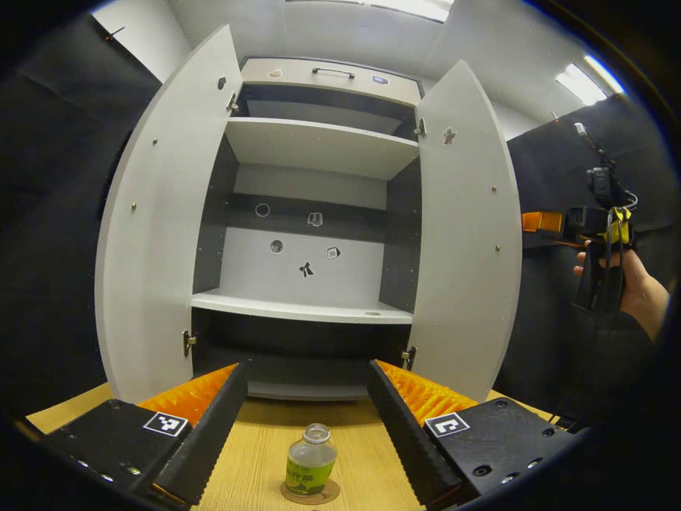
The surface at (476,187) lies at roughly 34 cm from the camera.
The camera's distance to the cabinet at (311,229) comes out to 72 cm.
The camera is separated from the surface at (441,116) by 42 cm.
